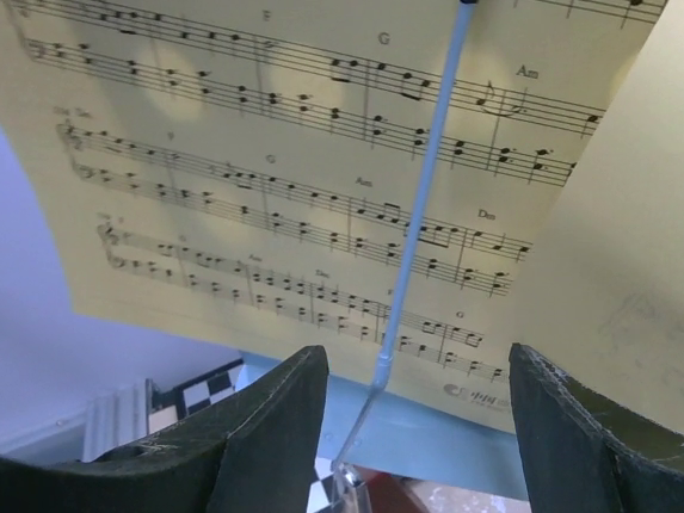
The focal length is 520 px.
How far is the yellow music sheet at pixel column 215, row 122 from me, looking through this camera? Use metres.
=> 0.155 meters
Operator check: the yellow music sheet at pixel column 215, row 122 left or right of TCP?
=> left
